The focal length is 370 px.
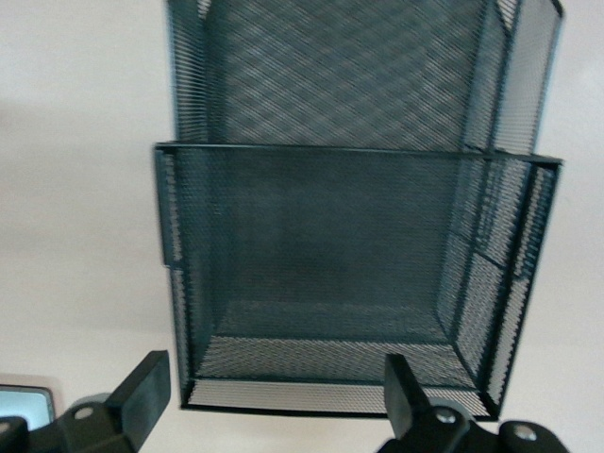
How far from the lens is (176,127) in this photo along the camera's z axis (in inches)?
9.53

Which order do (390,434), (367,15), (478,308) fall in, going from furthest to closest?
1. (390,434)
2. (367,15)
3. (478,308)

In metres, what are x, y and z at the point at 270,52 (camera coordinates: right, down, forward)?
(-0.032, -0.165, 0.342)

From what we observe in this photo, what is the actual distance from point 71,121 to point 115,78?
6.4cm

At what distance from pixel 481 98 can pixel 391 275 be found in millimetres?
198

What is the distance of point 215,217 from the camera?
387mm

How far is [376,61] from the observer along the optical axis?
343 millimetres

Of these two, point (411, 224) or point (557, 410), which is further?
point (557, 410)

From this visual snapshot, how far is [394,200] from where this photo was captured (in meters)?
0.382

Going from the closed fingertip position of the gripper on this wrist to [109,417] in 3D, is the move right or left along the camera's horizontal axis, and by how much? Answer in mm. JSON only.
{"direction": "left", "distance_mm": 47}

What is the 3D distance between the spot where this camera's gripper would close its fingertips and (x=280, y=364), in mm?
167

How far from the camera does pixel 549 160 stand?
0.725ft

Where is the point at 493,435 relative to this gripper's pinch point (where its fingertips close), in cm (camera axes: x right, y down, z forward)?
(6.4, -0.1, -6.1)

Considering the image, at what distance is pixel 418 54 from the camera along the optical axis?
341 millimetres

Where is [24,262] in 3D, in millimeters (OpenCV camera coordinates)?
(-317, 39, 408)

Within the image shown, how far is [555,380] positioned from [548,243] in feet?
0.616

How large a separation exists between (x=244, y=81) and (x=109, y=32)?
13.2 cm

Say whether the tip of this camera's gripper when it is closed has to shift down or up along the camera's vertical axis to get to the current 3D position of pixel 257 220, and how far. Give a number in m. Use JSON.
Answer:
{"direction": "up", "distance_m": 0.068}

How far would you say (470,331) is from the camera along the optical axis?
32.4cm

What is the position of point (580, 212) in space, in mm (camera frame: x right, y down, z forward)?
(298, -16, 390)

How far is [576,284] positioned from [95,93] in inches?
21.88

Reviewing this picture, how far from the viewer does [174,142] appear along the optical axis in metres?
0.216

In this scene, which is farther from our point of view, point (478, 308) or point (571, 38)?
point (571, 38)

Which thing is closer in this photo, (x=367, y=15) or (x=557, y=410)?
(x=367, y=15)

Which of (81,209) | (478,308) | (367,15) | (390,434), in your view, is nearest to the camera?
(478,308)

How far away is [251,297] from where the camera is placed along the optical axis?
417 millimetres
